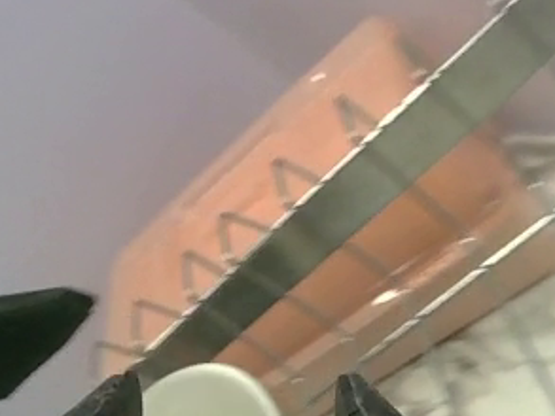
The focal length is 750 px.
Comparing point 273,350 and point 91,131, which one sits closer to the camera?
point 273,350

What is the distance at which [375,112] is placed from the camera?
0.594 m

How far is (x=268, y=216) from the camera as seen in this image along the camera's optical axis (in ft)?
2.090

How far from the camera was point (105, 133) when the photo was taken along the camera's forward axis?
83.4cm

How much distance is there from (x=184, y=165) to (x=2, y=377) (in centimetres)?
64.9

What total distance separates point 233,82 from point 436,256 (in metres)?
0.409

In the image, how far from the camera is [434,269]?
59.7 centimetres

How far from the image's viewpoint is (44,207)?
80.4cm

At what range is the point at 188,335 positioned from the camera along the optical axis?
1.051ft

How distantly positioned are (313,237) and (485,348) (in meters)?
0.416

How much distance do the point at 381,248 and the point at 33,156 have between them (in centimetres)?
40.6

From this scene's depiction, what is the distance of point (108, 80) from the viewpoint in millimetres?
834

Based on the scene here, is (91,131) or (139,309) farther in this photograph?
(91,131)

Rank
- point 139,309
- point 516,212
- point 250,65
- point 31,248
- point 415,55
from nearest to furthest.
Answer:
1. point 516,212
2. point 415,55
3. point 139,309
4. point 31,248
5. point 250,65

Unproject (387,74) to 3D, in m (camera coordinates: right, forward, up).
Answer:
(0.087, 0.609, 0.105)

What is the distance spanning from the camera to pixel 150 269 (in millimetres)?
748

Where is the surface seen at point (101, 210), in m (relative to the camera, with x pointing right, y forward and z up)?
(-0.198, 0.837, -0.004)

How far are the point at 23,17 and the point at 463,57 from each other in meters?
0.634

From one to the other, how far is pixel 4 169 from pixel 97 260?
0.141 metres

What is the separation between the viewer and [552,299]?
635mm

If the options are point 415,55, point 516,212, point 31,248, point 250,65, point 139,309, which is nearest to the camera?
point 516,212

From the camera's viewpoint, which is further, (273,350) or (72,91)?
(72,91)

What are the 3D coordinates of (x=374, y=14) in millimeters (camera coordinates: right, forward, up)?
(88, 706, 176)
